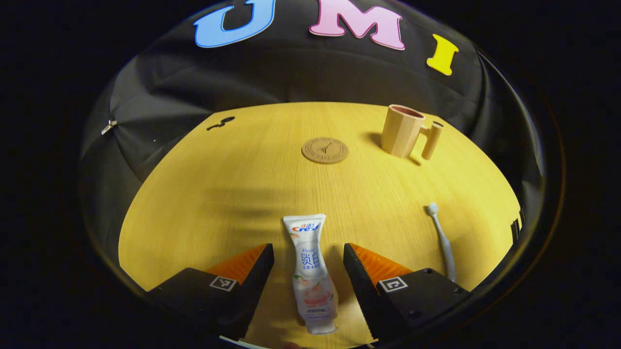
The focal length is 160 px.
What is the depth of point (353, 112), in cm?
47.3
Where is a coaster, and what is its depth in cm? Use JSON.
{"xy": [325, 150], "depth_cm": 30.0}
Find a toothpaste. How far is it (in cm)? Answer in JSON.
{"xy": [311, 274], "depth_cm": 11.5}
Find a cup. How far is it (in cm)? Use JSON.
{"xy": [403, 131], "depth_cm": 23.8}
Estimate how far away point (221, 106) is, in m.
0.50
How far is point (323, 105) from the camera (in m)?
0.52
